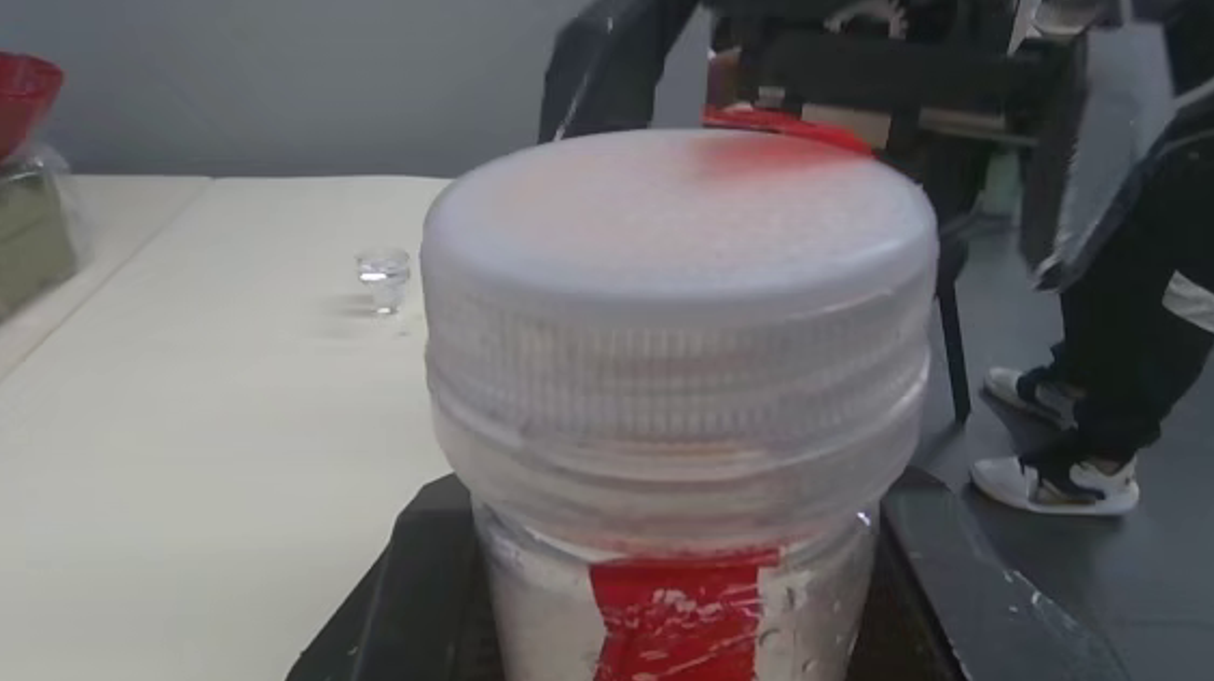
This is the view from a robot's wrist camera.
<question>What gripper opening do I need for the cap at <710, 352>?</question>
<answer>~0.034 m</answer>
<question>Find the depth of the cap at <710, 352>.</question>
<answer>~0.051 m</answer>
